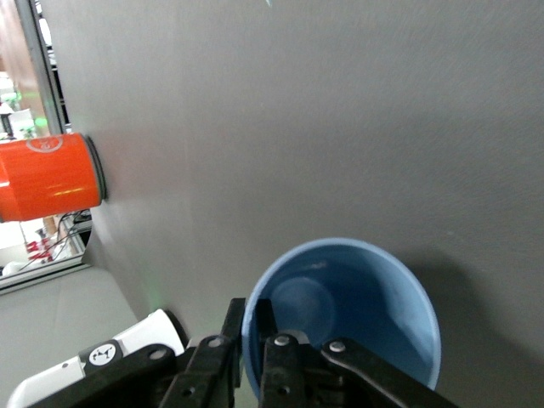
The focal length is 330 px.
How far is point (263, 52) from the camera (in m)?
0.225
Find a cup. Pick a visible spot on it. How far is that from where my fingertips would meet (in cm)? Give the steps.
Where the fingertips would meet: at (254, 332), depth ≈ 16.4 cm
Cup: at (340, 323), depth ≈ 19.5 cm
Ahead = object depth - fingertip depth = 19.5 - 16.4 = 3.1 cm
Right of the fingertips ≈ 4.9 cm
Down from the fingertips ≈ 0.7 cm
Total distance = √(ahead² + right² + down²) = √(3.1² + 4.9² + 0.7²) = 5.8 cm
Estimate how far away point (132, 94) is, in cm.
45.7
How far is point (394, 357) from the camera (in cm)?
15.7
